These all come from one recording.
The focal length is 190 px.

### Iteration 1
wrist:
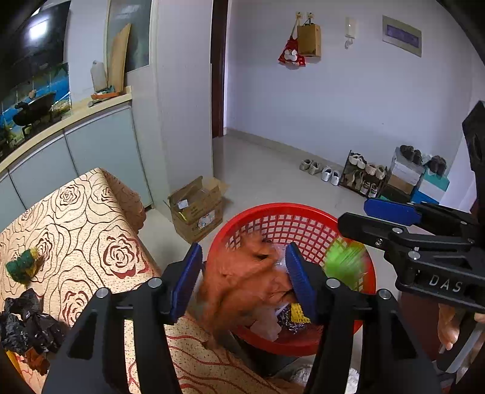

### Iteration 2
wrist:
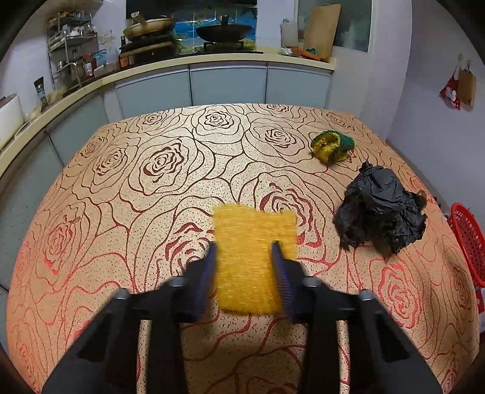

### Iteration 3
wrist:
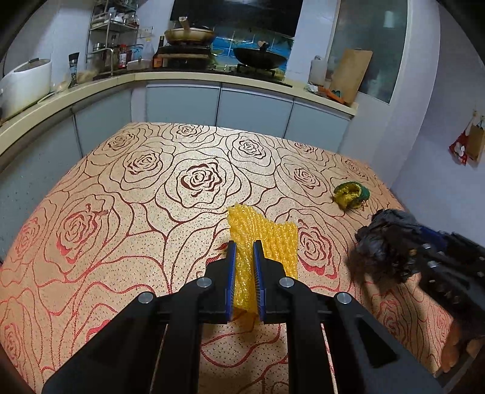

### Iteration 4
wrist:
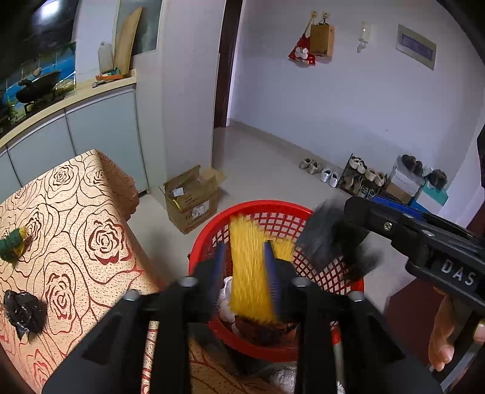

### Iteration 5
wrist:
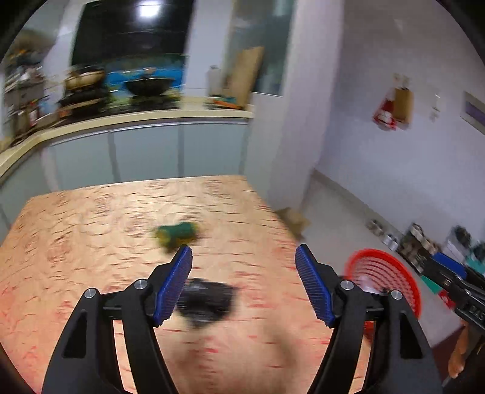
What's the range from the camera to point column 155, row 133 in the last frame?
79.9 centimeters.
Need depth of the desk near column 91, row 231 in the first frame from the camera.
20.0 centimeters.
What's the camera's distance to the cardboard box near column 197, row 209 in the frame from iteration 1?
91.6 centimeters.
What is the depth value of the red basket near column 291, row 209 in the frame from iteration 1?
27.0 centimeters.
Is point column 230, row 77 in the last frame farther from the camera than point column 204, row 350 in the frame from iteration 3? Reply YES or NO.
YES.
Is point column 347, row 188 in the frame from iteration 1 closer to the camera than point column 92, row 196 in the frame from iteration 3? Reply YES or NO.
NO.
